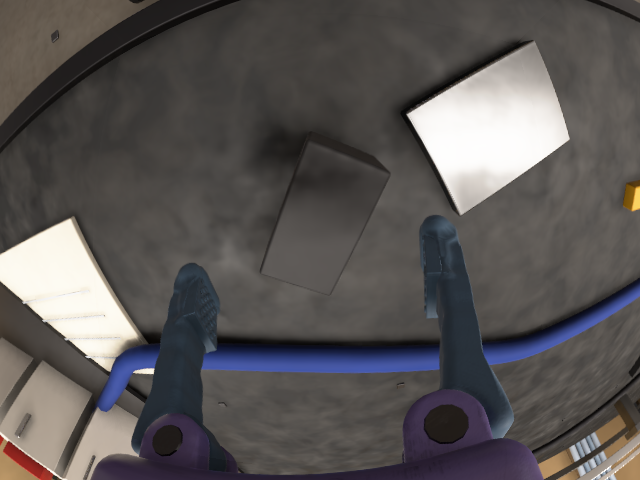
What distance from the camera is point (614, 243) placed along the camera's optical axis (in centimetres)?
23.2

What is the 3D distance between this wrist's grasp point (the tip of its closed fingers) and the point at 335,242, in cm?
4.0

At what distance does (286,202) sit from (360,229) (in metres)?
0.046

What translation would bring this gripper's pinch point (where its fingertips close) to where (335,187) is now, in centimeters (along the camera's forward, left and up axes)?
(2.1, -1.2, 4.0)

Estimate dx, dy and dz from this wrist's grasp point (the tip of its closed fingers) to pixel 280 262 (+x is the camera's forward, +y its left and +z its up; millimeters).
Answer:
(42, 21, -2)

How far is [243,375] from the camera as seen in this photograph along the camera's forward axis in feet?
1.006

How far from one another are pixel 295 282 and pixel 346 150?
0.088 m

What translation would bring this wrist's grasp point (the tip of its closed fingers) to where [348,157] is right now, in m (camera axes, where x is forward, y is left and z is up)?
(0.013, -0.019, 0.056)

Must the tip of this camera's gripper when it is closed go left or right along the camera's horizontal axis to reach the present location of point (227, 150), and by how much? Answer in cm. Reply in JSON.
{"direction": "left", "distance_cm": 6.2}

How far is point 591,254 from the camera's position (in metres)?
0.238

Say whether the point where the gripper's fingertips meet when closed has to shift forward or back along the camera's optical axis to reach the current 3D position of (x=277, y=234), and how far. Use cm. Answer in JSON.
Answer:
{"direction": "forward", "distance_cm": 3.4}

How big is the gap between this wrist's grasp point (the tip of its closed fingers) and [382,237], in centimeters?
10.6

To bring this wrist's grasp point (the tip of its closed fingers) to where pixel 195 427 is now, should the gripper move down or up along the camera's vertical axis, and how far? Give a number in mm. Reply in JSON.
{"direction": "down", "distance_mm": 34}

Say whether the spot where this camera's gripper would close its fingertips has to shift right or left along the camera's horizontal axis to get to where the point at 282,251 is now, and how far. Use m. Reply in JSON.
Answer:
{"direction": "left", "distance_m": 0.019}

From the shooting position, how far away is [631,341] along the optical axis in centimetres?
35.0

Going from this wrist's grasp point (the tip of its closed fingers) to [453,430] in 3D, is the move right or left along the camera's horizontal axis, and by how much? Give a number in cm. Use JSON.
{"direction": "right", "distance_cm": 3.0}

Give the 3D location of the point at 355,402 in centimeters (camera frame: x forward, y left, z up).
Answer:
(33.4, -4.6, -21.2)

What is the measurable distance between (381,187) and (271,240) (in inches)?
2.80

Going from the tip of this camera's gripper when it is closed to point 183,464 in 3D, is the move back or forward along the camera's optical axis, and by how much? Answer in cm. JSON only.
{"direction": "back", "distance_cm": 8.9}
